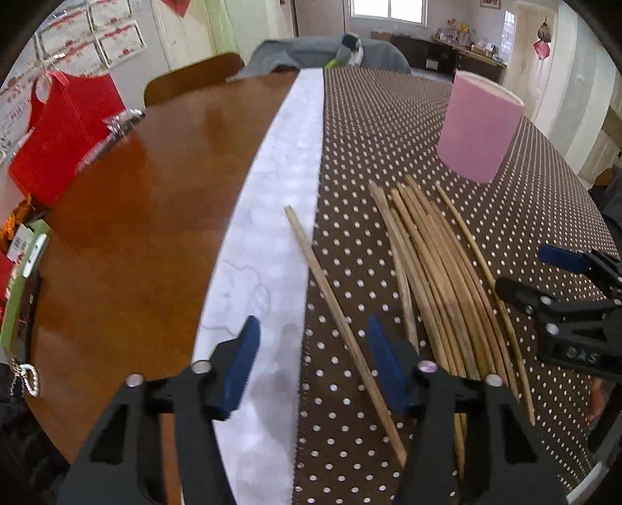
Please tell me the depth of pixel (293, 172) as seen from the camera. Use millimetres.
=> Estimated at 228 millimetres.
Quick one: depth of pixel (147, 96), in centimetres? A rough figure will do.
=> 58 centimetres, roughly.
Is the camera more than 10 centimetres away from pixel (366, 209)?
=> Yes.
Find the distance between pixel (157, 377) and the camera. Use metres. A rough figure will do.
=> The camera is 0.13 metres from pixel (157, 377).
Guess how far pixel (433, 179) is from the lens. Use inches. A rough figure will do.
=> Roughly 9 inches from the viewpoint.
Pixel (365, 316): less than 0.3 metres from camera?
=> Yes.
